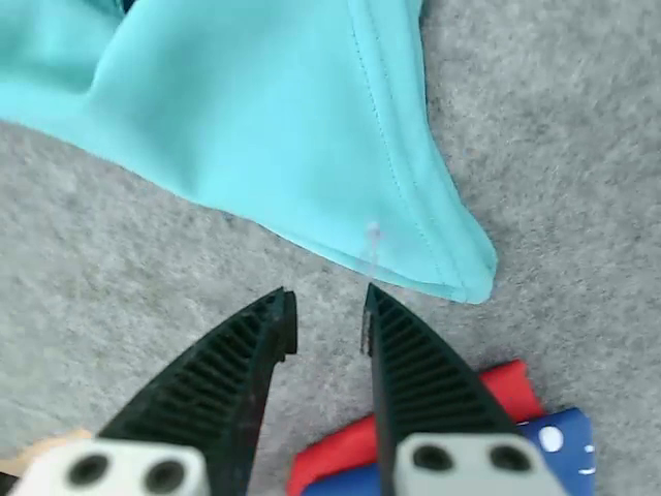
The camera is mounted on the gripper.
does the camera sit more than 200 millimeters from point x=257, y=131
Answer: nope
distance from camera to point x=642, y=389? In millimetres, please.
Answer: 238 millimeters
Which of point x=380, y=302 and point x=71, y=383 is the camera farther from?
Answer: point x=71, y=383
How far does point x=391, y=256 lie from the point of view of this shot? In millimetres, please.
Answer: 193 millimeters
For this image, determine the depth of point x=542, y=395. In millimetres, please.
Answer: 244 millimeters
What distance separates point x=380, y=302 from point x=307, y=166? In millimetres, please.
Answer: 69 millimeters
